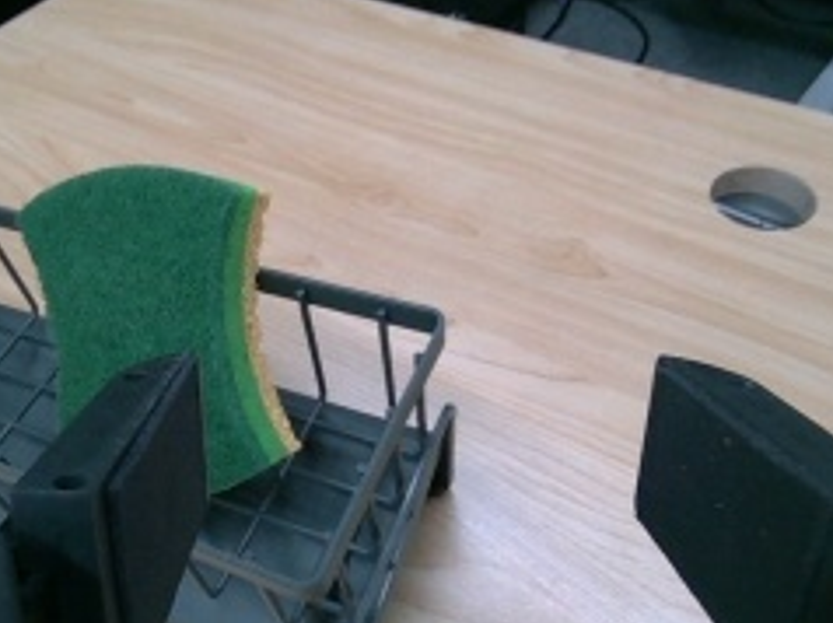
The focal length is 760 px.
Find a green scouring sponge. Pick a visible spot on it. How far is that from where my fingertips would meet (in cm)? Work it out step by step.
Where the fingertips would meet: at (422, 439), depth ≈ 11.2 cm
Green scouring sponge: at (138, 232), depth ≈ 22.0 cm
Forward = object depth - fingertip depth = 22.0 - 11.2 = 10.8 cm
Right of the fingertips ≈ -7.4 cm
Down from the fingertips ≈ -5.2 cm
Distance = sqrt(forward^2 + right^2 + down^2) = sqrt(10.8^2 + (-7.4)^2 + (-5.2)^2) = 14.1 cm
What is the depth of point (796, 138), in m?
0.408
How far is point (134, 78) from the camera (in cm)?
50.9
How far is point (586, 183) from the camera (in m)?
0.403
